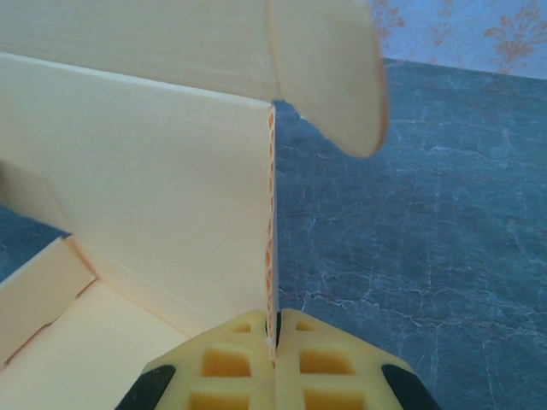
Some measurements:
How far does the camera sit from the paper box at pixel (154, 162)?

About 3.9 inches

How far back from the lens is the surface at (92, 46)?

About 3.4 inches

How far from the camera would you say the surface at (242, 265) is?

About 4.1 inches

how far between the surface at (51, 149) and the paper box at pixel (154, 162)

About 2.4 inches

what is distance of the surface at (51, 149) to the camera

About 5.1 inches

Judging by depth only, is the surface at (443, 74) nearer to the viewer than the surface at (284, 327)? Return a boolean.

False

